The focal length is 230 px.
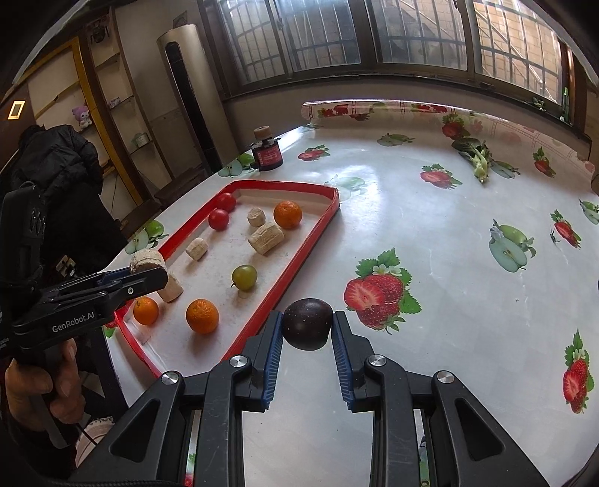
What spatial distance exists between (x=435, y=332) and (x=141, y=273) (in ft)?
0.829

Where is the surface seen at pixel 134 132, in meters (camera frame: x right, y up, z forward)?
(-1.477, 1.082, 1.357)

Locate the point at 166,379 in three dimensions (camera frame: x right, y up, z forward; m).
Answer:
(-0.049, -0.043, 0.062)

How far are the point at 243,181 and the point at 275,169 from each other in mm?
106

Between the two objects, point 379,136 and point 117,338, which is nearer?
point 117,338

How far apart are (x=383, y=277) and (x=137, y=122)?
2.229m

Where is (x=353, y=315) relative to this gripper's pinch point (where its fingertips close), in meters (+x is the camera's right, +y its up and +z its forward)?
(0.042, -0.016, 0.074)

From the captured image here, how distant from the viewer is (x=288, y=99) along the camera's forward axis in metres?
1.425

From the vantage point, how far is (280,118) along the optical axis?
1.584 metres

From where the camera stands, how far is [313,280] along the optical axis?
240mm

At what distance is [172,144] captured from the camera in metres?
1.654

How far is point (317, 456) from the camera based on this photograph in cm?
12.4

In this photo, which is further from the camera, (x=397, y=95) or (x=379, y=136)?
(x=397, y=95)

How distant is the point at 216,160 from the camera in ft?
5.971

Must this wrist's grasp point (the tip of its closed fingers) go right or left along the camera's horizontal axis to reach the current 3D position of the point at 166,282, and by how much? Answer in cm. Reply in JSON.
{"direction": "left", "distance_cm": 12.0}

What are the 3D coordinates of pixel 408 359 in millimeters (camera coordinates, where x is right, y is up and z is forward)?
(85, -83, 163)

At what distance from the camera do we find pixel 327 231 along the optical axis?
286 millimetres

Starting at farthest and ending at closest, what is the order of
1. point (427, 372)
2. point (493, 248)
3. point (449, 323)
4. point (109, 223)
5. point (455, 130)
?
1. point (109, 223)
2. point (455, 130)
3. point (493, 248)
4. point (449, 323)
5. point (427, 372)

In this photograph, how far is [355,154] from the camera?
0.432 m

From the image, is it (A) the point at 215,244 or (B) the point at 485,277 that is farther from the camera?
(A) the point at 215,244

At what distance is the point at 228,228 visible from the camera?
33.3 cm

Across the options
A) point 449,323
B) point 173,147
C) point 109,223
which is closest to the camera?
point 449,323

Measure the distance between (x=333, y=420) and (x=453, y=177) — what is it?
1.292ft

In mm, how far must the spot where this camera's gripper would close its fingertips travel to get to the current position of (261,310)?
77

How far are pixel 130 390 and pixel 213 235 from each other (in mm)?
251

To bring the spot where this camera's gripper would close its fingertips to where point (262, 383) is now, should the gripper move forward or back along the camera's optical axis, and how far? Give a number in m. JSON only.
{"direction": "back", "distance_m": 0.058}

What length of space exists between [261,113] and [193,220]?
1758 mm
